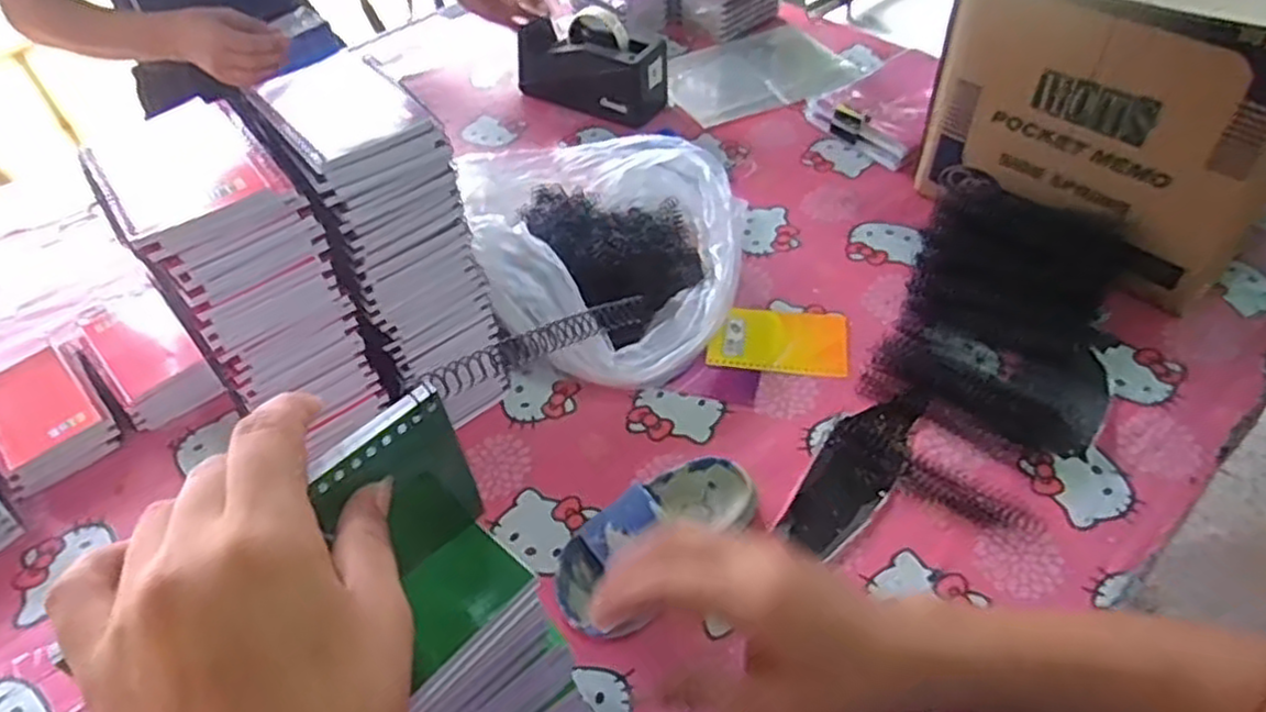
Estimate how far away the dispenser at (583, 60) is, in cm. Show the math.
Endpoints: (517, 36), (668, 83)
Real span ≈ 20.6 cm
Span in pixels = √((668 − 517)² + (83 − 36)²) = 158 px
Focal length ≈ 780 px
Distance from the camera = focal length × real span / span in pixels = 780 × 20.6 / 158 = 101.7 cm
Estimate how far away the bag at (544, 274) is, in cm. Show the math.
Endpoints: (473, 254), (743, 254)
Real span ≈ 26.7 cm
Span in pixels = 743 − 473 = 270 px
Distance from the camera = focal length × real span / span in pixels = 780 × 26.7 / 270 = 77.1 cm
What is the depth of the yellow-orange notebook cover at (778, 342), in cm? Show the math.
Endpoints: (707, 347), (849, 354)
Real span ≈ 13.7 cm
Span in pixels = √((849 − 707)² + (354 − 347)²) = 142 px
Distance from the camera = focal length × real span / span in pixels = 780 × 13.7 / 142 = 75.3 cm
